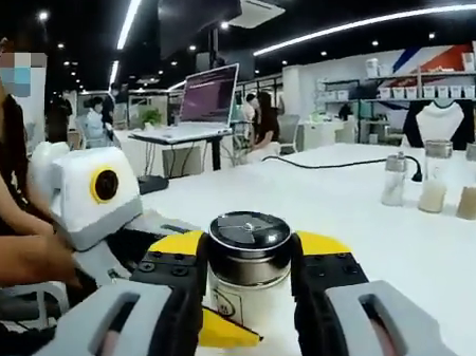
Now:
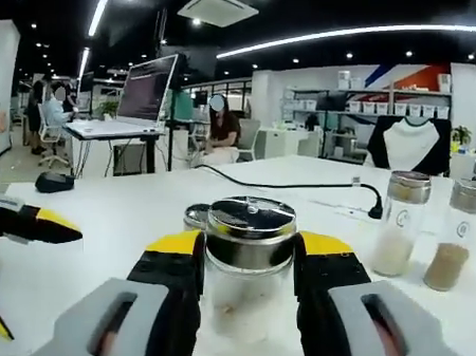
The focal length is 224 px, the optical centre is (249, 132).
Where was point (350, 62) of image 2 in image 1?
[376, 50]
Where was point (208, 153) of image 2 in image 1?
[252, 150]
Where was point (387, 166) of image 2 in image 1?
[422, 145]
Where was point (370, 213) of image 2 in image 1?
[413, 178]
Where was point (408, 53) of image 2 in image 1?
[431, 35]
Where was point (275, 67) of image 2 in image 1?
[304, 61]
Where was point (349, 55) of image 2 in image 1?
[375, 43]
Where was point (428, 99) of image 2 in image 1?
[455, 79]
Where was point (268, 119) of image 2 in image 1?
[302, 113]
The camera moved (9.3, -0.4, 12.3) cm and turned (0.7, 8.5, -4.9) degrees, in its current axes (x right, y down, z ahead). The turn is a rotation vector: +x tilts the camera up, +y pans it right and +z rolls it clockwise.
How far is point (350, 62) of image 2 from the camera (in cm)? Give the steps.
In image 1: (376, 50)
Lens distortion: too large to triangulate
Depth by eye ~ 499.9 cm
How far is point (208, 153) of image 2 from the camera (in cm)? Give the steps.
In image 1: (252, 150)
Lens distortion: small
Corrected for the turn = (252, 150) rotated by (-0.7, -8.5, 4.9) degrees = (217, 152)
Shift in x = 217 - 208 = 9 px, too small to triangulate
Depth by eye ~ 223.2 cm
